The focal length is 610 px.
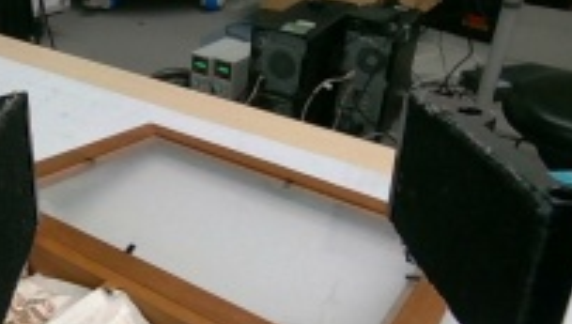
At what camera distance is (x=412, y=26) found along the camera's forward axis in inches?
73.98

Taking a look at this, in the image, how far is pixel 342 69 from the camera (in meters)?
1.83

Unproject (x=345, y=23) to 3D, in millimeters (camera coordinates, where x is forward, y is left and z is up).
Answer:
(1801, -157, 390)

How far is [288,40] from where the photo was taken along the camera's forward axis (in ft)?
5.45

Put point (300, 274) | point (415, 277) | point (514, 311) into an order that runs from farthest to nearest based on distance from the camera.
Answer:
point (300, 274)
point (415, 277)
point (514, 311)

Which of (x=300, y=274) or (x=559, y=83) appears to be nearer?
(x=300, y=274)

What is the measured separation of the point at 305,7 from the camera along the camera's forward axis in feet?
6.10

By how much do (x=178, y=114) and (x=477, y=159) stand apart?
47.3 cm

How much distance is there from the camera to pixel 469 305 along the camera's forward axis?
9.7 centimetres

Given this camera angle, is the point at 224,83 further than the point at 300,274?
Yes

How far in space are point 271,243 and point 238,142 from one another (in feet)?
0.46

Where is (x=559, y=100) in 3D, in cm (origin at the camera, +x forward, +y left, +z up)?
(115.4, -45.5, 10.5)

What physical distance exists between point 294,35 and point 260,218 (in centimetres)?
128.6

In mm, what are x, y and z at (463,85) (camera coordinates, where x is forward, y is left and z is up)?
(2268, -593, 261)

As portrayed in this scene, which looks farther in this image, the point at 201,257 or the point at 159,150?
the point at 159,150

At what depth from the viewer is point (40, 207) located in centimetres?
35.0

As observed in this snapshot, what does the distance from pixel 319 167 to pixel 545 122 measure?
28.89 inches

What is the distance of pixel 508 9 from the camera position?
1.71 meters

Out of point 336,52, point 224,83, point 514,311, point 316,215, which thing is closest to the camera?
point 514,311

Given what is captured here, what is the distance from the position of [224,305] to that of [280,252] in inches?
4.54

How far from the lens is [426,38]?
269.9cm

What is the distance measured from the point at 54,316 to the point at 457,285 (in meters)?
0.20

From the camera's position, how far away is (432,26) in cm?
286.6
